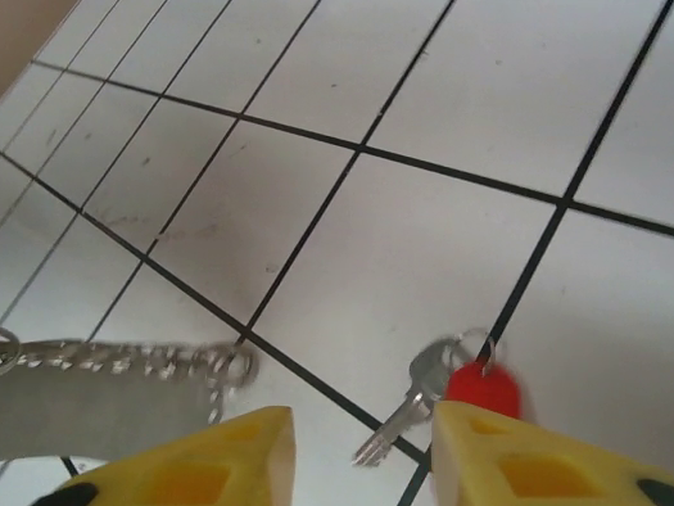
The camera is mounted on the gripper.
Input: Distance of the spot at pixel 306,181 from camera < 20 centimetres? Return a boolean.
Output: false
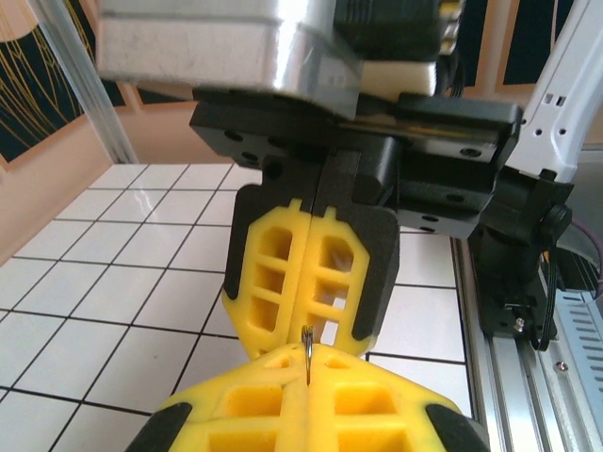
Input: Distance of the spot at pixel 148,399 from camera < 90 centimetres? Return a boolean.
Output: true
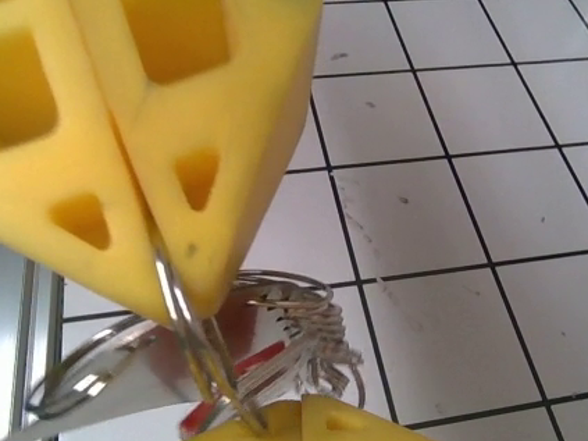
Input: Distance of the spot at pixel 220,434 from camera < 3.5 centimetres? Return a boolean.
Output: false
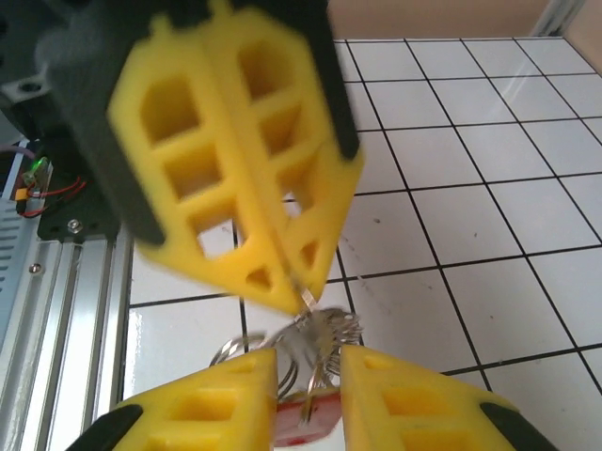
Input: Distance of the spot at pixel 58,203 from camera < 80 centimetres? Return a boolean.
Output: true
